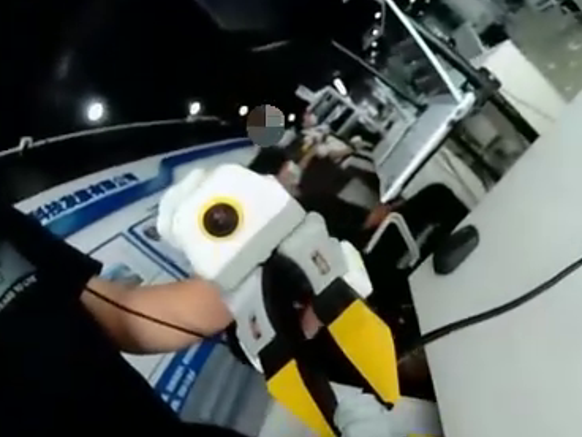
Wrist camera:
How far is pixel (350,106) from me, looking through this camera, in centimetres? About 439.7 centimetres
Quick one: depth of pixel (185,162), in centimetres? About 319.9 centimetres
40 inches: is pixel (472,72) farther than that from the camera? No
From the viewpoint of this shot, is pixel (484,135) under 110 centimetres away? No
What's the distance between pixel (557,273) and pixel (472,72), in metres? About 0.501 metres
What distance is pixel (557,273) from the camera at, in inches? About 10.6 inches
